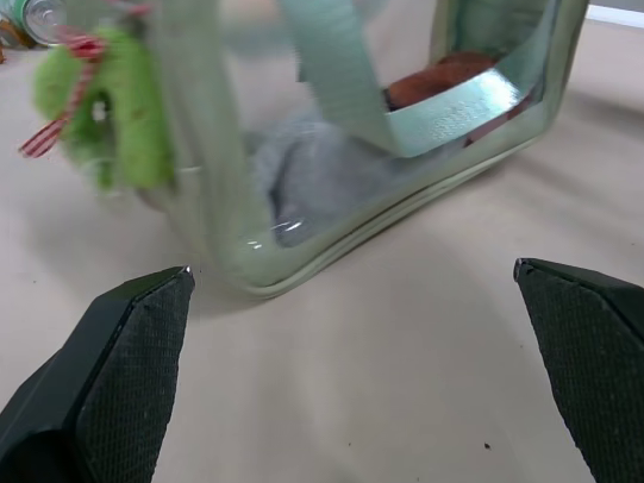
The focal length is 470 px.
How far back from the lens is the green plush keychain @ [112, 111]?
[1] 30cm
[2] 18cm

[2] 18cm

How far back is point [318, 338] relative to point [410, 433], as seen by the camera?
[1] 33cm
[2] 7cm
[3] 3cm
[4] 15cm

[3] 3cm

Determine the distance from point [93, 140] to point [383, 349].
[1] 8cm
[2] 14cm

[2] 14cm

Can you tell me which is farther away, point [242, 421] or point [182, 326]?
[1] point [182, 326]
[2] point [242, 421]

[2] point [242, 421]

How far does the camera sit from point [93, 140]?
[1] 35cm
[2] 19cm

[2] 19cm

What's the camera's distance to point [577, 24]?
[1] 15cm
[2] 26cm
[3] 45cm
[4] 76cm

[2] 26cm

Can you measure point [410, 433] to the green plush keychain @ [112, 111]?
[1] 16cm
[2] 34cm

[1] 16cm

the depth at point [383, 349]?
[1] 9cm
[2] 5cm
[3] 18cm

[3] 18cm

